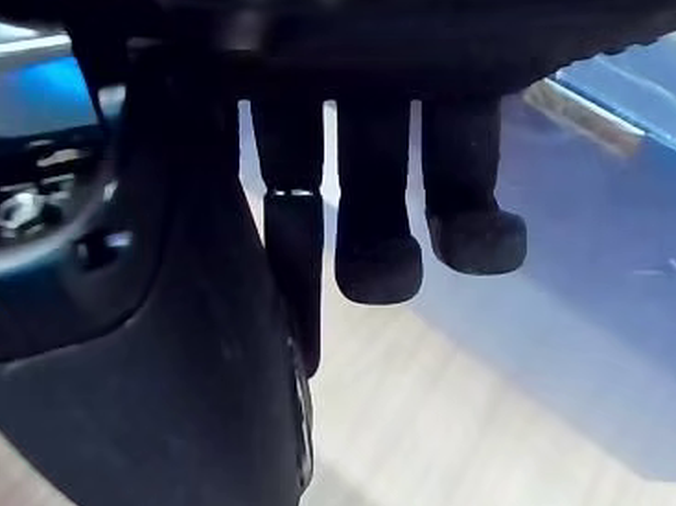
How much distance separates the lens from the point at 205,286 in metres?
0.065

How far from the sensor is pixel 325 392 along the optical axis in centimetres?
39.1

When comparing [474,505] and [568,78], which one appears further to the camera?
[474,505]

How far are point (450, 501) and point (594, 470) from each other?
102 millimetres

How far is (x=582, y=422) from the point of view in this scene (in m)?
0.377

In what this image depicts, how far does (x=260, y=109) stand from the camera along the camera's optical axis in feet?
0.389

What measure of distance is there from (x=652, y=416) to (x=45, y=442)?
0.310 metres

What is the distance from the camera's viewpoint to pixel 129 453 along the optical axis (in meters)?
0.073

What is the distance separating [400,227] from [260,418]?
6.1 centimetres

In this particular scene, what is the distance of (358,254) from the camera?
0.129m

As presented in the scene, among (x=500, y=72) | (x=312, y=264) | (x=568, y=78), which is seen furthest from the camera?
(x=568, y=78)

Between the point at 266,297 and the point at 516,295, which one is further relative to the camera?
the point at 516,295

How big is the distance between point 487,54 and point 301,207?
2.65 inches

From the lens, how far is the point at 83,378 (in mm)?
61

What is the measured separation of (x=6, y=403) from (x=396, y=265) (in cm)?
8.7

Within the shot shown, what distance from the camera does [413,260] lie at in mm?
132

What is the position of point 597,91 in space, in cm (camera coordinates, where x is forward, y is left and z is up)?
(16.2, -7.2, 4.5)

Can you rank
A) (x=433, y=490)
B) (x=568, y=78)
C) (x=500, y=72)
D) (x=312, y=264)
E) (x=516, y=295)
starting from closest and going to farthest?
(x=500, y=72), (x=312, y=264), (x=568, y=78), (x=516, y=295), (x=433, y=490)

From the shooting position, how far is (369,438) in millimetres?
383

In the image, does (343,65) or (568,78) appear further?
(568,78)

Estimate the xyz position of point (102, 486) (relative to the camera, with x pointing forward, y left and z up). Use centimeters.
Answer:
(7.7, 3.3, -3.3)

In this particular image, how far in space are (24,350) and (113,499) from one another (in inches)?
1.40

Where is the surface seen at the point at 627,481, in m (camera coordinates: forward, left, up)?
(0.396, -0.192, -0.152)
